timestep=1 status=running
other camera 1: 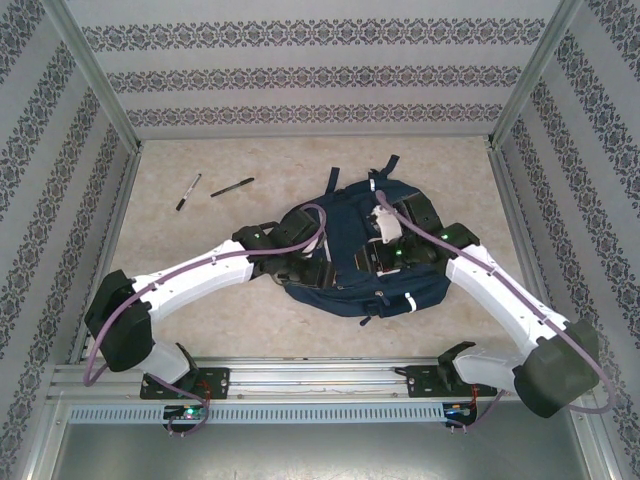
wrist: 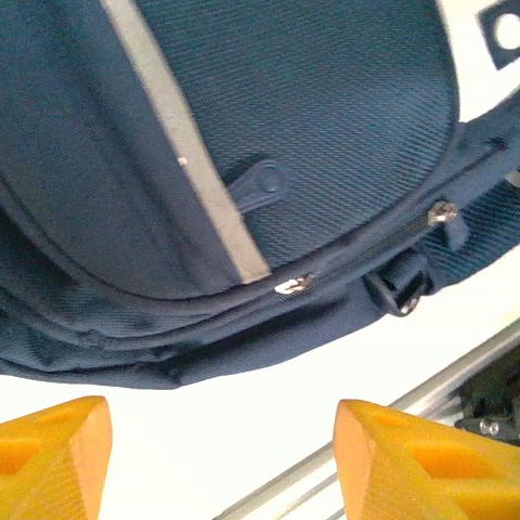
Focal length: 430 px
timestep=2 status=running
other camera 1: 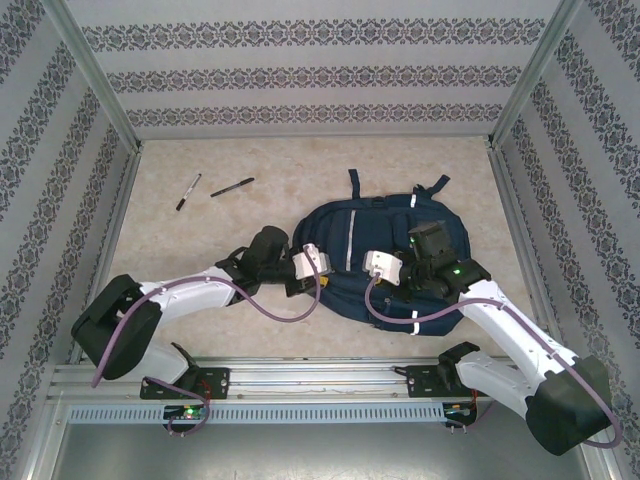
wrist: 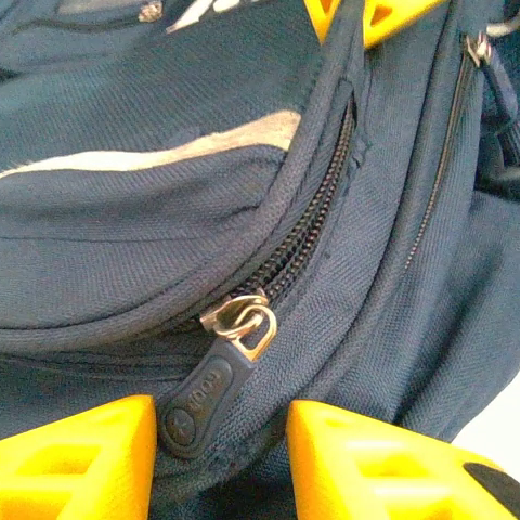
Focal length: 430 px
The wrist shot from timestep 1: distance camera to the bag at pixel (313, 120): 13.9 centimeters
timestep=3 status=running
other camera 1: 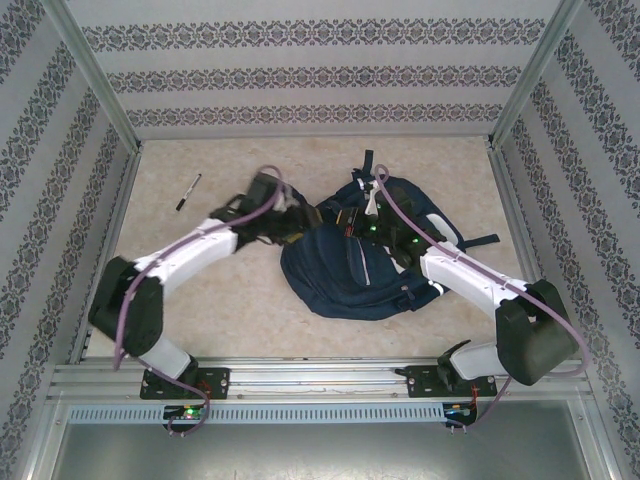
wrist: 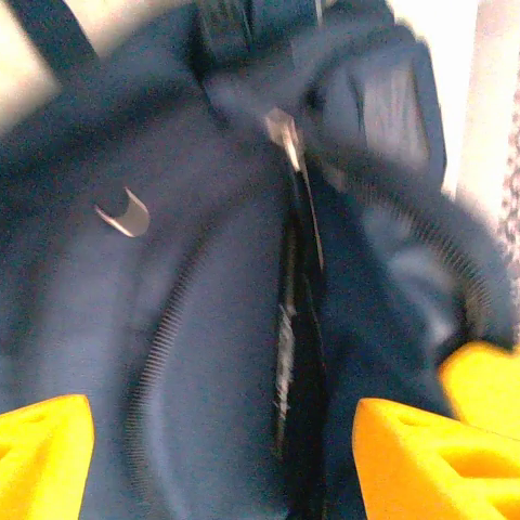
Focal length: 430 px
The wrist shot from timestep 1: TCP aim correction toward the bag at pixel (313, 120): Right: 2.9 centimeters; up: 5.3 centimeters
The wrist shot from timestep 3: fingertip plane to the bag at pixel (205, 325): 10.4 centimeters
